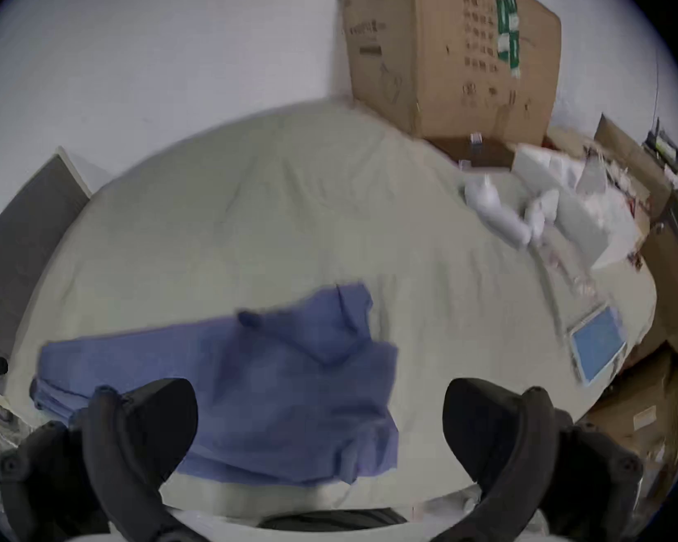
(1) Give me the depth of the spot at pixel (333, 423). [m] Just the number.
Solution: 0.176
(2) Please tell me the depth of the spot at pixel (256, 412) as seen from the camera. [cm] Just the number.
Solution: 18.2
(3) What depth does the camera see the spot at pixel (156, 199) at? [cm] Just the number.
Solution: 45.2
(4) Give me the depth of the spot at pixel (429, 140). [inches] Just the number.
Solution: 19.6
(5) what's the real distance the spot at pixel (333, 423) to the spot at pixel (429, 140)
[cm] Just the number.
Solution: 60.6
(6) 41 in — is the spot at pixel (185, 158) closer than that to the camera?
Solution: Yes.
